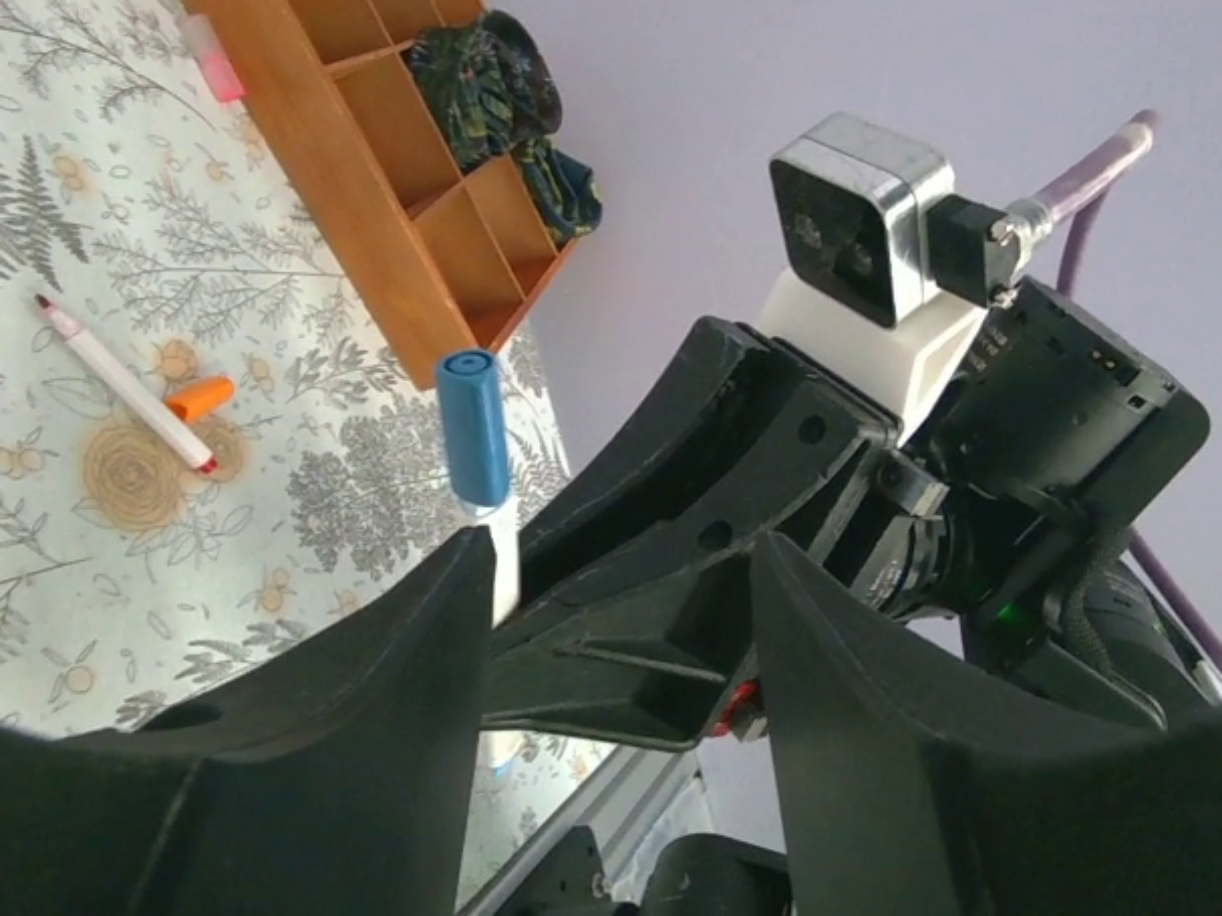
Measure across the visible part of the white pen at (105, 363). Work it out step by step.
Real size ≈ 8.6 cm
Endpoints: (38, 296), (211, 470)
Size in the image = sqrt((211 - 38)^2 + (470 - 296)^2) = 245 px
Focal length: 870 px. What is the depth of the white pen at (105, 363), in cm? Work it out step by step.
Depth = focal length * real size / size in the image = 870 * 8.6 / 245 = 30.5 cm
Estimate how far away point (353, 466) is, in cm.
44.1
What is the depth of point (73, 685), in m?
0.28
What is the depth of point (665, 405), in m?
0.23
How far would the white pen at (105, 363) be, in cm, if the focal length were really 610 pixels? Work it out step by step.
Depth = focal length * real size / size in the image = 610 * 8.6 / 245 = 21.4 cm
